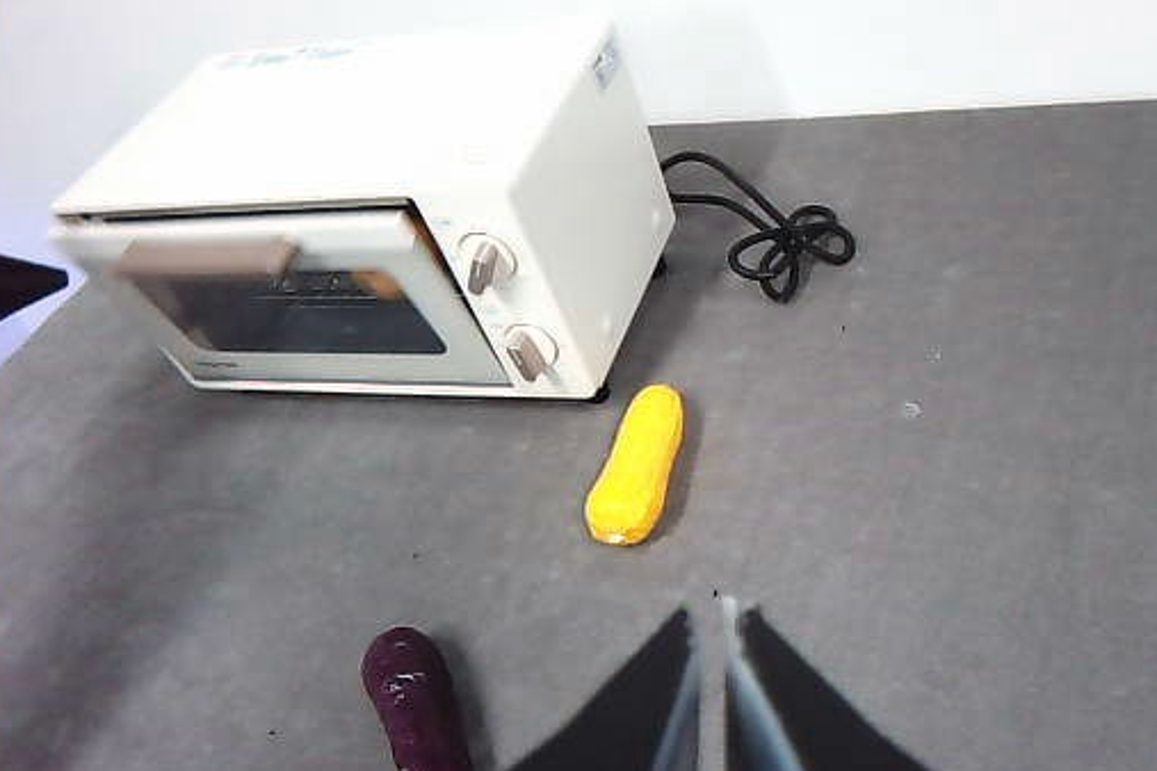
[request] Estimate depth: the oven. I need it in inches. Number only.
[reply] 25.6
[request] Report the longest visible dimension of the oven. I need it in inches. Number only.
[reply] 16.8
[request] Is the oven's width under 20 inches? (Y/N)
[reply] Y
